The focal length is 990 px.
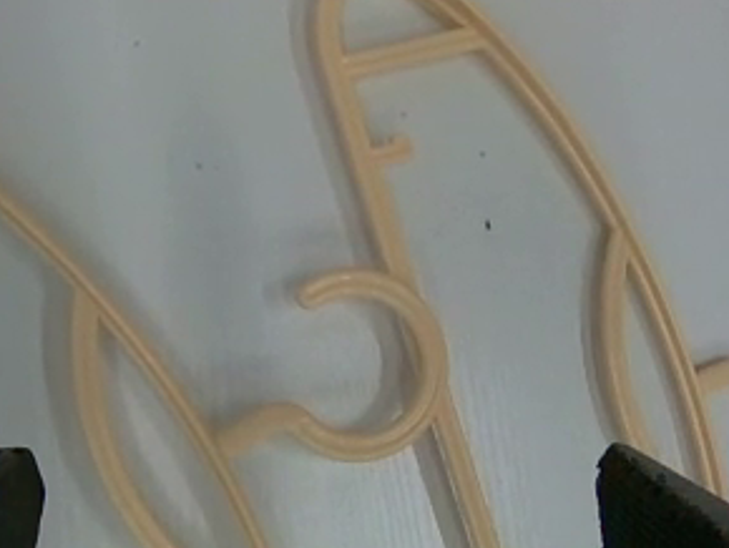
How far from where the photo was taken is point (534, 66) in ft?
1.278

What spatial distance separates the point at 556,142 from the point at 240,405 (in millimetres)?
160

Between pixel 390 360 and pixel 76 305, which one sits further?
pixel 390 360

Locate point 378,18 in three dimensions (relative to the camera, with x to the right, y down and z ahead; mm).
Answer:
(4, -94, 371)

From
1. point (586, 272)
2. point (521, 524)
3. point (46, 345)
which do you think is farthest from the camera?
point (586, 272)

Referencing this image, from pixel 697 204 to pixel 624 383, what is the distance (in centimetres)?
8.1

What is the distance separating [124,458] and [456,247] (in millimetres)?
142

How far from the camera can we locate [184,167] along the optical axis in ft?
1.112

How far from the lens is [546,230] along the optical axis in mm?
382

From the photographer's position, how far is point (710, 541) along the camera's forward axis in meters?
0.106

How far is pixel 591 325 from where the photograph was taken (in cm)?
38.2

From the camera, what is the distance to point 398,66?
36.9 centimetres

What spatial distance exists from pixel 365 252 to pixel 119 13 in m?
0.119

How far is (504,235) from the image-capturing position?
0.375 m

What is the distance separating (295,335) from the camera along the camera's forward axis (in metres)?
0.343

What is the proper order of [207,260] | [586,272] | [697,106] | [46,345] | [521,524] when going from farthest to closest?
[697,106] → [586,272] → [521,524] → [207,260] → [46,345]

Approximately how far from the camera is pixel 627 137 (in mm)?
399

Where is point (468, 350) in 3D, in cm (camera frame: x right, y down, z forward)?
(3.8, 2.9, 36.4)

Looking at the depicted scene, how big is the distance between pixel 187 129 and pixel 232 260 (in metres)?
0.048

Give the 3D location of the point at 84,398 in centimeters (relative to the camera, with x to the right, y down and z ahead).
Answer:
(-9.1, 4.0, 31.0)

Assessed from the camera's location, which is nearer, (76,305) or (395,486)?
(76,305)

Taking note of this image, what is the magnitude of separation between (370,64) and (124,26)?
8.9 cm

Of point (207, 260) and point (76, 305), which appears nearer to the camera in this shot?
point (76, 305)
